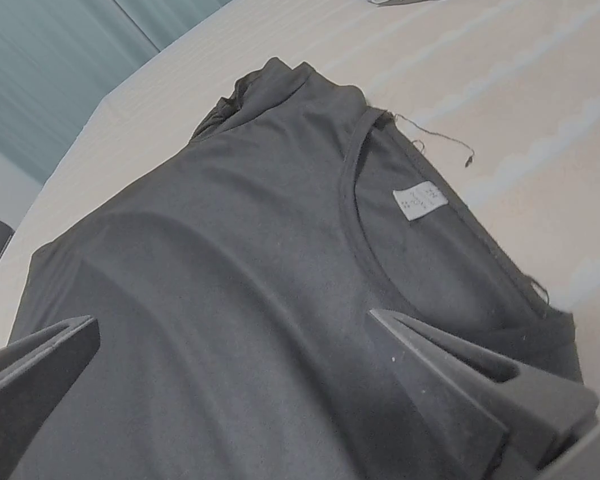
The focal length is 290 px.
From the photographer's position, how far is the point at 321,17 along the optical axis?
392 millimetres

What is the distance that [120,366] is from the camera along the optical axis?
0.704 feet

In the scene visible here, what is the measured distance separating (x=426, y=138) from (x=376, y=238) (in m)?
0.086

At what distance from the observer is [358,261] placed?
185 mm

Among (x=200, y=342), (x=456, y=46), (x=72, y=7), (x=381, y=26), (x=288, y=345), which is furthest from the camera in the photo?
(x=72, y=7)

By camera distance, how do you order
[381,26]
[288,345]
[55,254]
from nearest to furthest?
[288,345] < [381,26] < [55,254]

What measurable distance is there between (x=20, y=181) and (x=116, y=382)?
8.404ft

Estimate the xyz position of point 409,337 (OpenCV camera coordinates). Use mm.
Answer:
(32, 28, 86)

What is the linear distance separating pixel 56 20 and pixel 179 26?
2.360ft

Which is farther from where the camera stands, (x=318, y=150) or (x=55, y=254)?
(x=55, y=254)

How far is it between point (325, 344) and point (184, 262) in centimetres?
14.3

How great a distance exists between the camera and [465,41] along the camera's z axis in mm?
230

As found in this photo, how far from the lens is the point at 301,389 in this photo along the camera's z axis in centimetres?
15.9

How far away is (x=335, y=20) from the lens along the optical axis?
36.4 centimetres

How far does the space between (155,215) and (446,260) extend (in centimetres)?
27.9

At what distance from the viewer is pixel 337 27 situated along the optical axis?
1.147ft

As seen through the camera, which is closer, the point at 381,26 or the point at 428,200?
the point at 428,200

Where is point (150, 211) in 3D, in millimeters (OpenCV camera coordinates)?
(-171, -28, 310)

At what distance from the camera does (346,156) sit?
0.736ft

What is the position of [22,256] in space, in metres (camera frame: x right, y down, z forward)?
(-0.616, 0.075, 0.487)

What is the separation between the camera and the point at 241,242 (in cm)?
23.1

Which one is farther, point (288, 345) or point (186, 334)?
point (186, 334)

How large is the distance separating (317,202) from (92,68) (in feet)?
5.781
